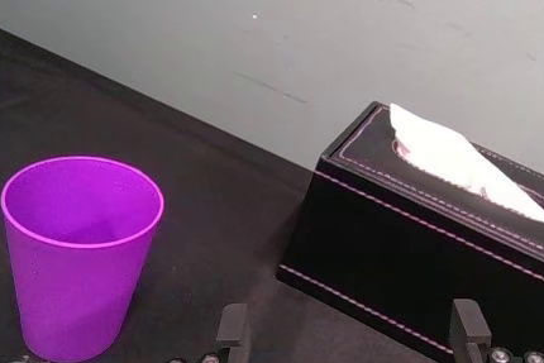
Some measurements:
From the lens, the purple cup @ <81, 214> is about 24.5cm away.
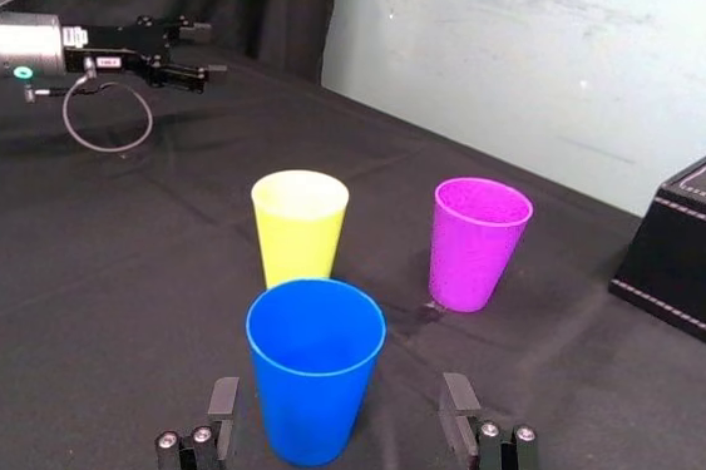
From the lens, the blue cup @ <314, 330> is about 26.6cm away.
